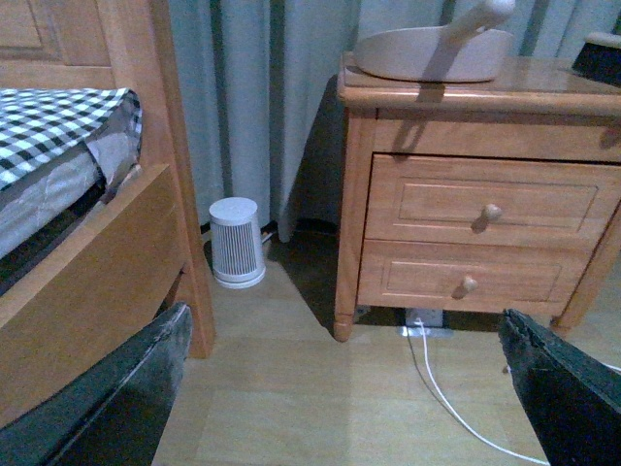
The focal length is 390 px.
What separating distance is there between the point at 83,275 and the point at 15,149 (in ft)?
0.38

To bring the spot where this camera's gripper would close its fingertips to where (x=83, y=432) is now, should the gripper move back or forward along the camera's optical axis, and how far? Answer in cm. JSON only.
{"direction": "back", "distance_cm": 4.0}

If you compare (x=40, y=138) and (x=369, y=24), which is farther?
(x=369, y=24)

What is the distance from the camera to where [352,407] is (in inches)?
26.25

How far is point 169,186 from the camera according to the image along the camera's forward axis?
52.7 centimetres

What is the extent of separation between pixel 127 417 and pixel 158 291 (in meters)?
0.45

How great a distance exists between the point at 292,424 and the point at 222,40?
2.483 feet

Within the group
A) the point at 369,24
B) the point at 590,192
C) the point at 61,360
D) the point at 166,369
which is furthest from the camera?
the point at 369,24

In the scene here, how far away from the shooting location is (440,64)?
1.683ft

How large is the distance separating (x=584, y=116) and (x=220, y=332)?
0.71 m

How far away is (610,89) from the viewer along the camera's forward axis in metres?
0.52

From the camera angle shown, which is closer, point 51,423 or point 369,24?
point 51,423

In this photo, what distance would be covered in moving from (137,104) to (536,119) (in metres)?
0.53

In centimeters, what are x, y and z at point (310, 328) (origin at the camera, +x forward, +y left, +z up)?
(81.4, 0.0, -19.0)

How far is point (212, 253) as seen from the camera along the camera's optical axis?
0.98 meters

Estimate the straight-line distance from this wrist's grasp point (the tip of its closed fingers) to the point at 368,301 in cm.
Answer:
66.0

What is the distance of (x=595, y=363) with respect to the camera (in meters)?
0.08

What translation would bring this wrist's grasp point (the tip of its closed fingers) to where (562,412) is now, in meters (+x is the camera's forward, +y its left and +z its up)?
(-0.023, -0.043, -0.014)

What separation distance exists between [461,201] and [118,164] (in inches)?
19.00

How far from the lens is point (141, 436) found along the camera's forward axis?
0.08 metres

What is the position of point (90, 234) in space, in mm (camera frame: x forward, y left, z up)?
(358, 204, 3)

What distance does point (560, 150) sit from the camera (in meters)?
0.54

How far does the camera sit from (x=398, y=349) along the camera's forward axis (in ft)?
2.49

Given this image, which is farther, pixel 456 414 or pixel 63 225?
pixel 456 414

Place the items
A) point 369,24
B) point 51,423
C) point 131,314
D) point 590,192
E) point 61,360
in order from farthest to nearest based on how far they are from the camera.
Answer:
1. point 369,24
2. point 590,192
3. point 131,314
4. point 61,360
5. point 51,423

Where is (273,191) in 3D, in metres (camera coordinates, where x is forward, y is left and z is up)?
(0.951, 0.090, 0.113)

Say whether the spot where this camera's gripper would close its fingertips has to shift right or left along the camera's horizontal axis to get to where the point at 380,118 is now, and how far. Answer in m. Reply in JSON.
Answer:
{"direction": "right", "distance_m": 0.090}
